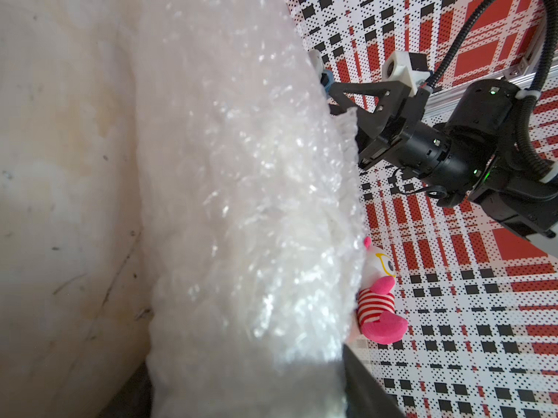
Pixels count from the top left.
Question: you're the gripper. is the bubble wrap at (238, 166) less than 10 cm from your fingertips? (yes/no)
Answer: Yes

